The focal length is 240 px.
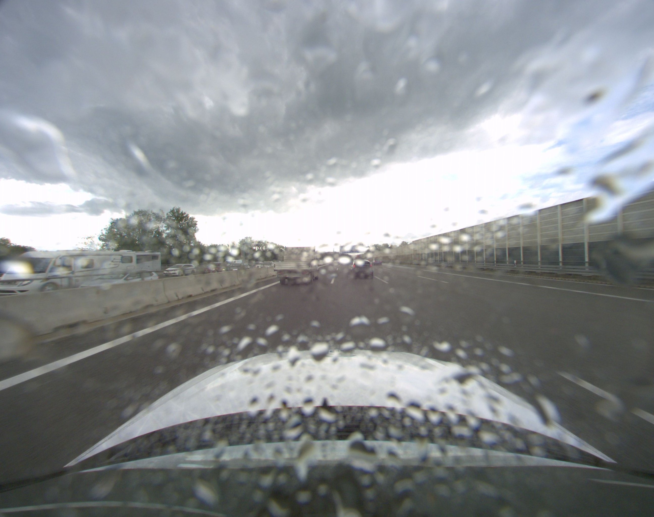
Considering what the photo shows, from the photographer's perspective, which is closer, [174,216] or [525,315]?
[525,315]

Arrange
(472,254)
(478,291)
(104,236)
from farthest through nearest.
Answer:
1. (104,236)
2. (472,254)
3. (478,291)

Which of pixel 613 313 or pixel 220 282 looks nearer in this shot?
pixel 613 313

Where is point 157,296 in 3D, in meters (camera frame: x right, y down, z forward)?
(-5.71, 1.30, 8.03)

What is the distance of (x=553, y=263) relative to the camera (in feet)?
64.7

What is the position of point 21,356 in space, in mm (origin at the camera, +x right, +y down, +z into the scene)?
(-5060, 1604, 3995)

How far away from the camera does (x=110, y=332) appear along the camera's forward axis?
5253 millimetres

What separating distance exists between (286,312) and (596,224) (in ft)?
70.4

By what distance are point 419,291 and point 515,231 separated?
1900 centimetres

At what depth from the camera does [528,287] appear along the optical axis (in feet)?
40.1

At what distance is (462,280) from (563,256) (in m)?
9.10

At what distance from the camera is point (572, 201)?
59.0 feet

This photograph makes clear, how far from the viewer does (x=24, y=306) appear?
4.70 metres

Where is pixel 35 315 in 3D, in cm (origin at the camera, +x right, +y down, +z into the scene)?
(-586, 114, 485)

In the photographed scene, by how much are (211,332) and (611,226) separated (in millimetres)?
22893

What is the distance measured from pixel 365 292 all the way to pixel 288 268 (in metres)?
3.92

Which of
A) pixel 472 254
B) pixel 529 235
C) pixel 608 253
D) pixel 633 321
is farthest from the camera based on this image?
pixel 472 254

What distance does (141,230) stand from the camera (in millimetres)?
73375

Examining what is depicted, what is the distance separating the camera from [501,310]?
7.05 metres

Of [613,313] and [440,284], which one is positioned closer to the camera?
[613,313]

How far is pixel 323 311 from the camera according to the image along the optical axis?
284 inches

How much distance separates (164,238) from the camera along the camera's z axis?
72290mm

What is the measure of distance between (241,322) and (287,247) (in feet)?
29.7
